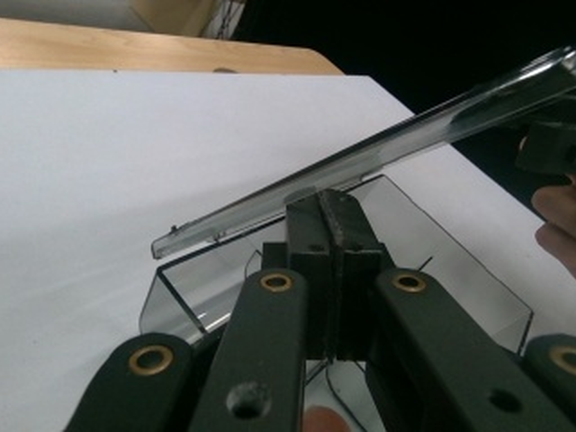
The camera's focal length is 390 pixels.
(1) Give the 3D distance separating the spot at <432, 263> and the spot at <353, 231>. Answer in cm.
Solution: About 18.8 cm.
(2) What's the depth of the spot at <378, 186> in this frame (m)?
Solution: About 0.266 m.
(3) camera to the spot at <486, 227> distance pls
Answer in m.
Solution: About 0.398 m.
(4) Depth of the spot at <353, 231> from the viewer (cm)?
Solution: About 8.9 cm.
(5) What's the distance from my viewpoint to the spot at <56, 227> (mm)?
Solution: About 176 mm.
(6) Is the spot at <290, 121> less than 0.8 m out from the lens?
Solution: Yes.
